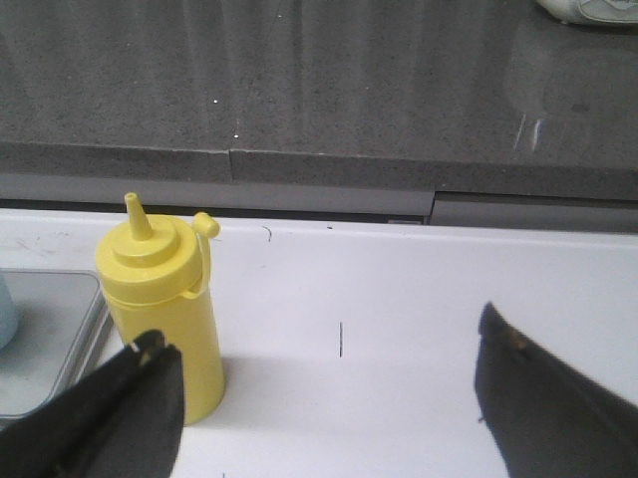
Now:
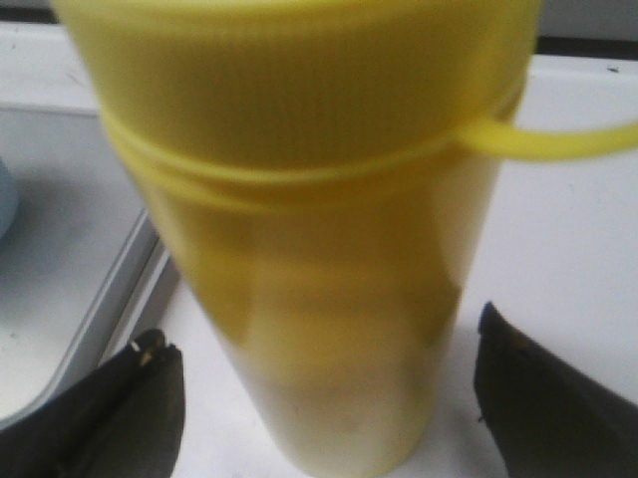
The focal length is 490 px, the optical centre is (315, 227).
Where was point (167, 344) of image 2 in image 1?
on the gripper
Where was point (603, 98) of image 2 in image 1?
[323, 242]
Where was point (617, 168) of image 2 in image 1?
[322, 278]
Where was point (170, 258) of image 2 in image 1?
[97, 340]
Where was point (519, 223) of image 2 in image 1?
[274, 308]
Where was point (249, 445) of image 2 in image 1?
hidden
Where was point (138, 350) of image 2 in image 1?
on the gripper
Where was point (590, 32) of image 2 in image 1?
[317, 209]
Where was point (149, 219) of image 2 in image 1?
[87, 321]
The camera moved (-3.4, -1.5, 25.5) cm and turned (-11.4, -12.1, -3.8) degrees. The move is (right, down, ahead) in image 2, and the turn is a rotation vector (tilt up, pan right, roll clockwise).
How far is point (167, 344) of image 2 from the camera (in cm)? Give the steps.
In image 1: it moves with the camera, so can't triangulate
Depth by eye ≈ 10.7 cm
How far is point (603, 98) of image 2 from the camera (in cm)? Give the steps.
In image 1: (323, 242)
Lens distortion: small
With the camera's turn undone = (323, 242) rotated by (11.4, 12.1, 3.8) degrees = (432, 147)
Shift in x = 432 - 603 = -171 px
Pixels from centre = 432 - 315 = 117 px
Depth = (focal length · move right - pixels from centre · move ahead) / shift = (490 · (-3.4) - 117 · 25.5) / (-171) = (-1666 - 2983.5) / (-171) = -4649.5 / (-171) = 27.2 cm
